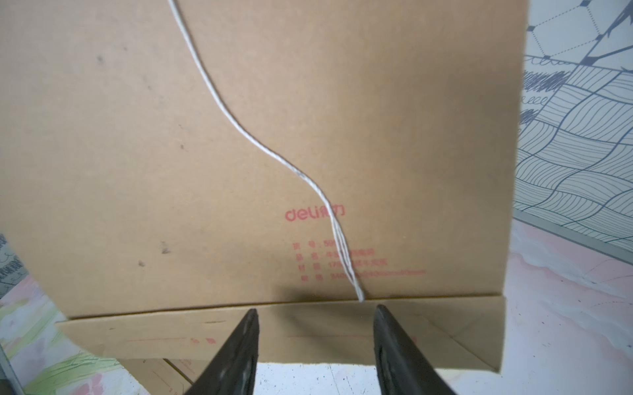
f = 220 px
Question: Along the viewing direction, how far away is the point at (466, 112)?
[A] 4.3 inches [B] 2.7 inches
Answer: B

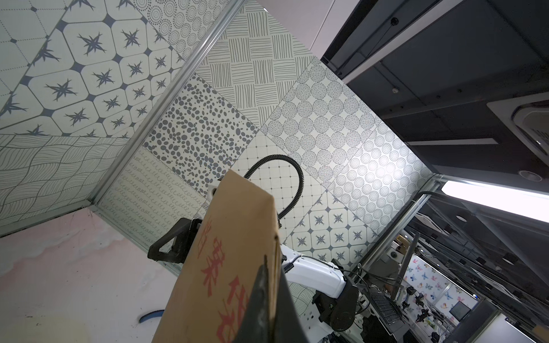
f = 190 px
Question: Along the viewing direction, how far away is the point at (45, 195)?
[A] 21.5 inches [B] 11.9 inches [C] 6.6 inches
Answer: A

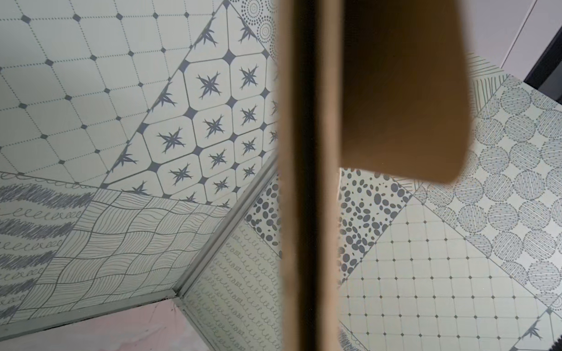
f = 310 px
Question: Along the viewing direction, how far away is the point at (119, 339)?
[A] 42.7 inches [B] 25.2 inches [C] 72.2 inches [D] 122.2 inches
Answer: B

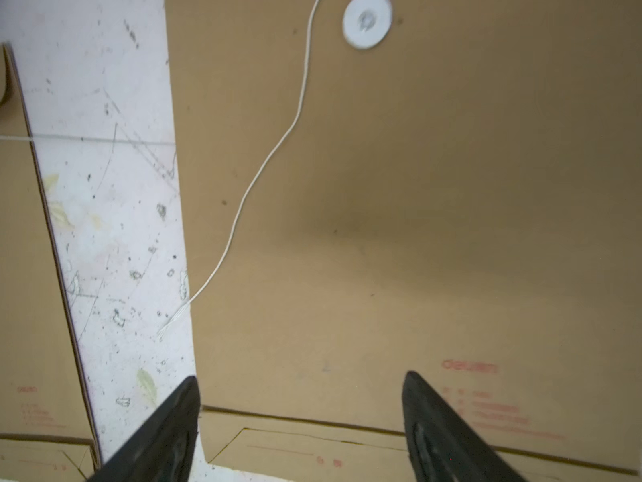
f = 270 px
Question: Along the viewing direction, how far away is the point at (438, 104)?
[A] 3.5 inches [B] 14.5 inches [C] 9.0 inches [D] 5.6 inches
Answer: D

